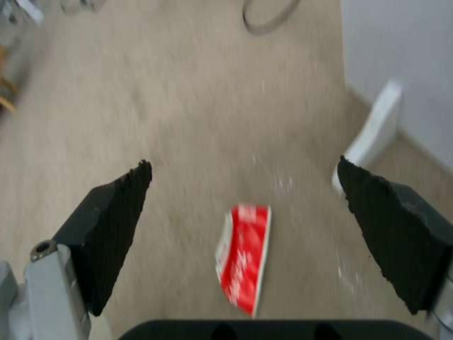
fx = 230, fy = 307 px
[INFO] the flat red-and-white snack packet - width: 10.0cm
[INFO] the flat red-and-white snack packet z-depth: 45.7cm
